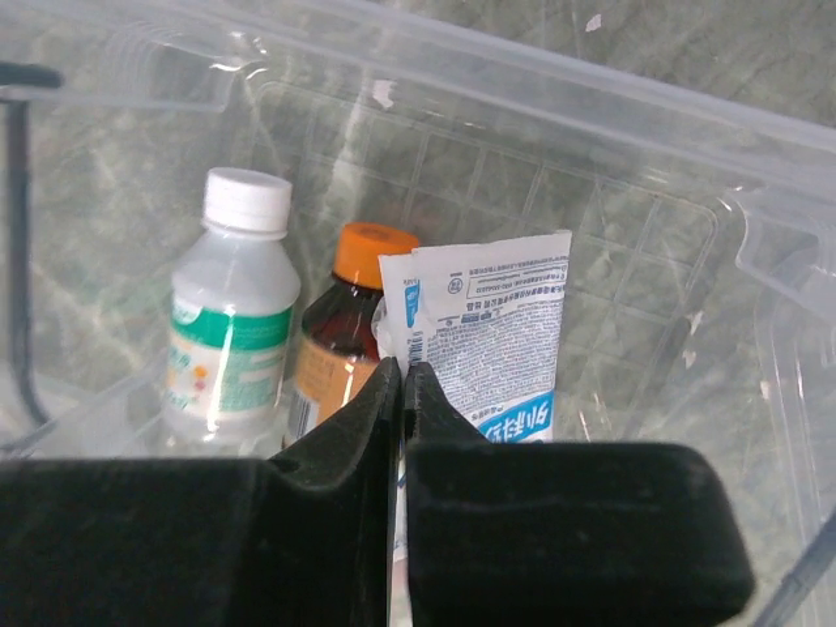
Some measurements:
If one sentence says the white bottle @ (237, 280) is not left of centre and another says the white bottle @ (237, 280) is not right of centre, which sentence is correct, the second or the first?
the second
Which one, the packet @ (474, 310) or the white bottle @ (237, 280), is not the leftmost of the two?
the packet
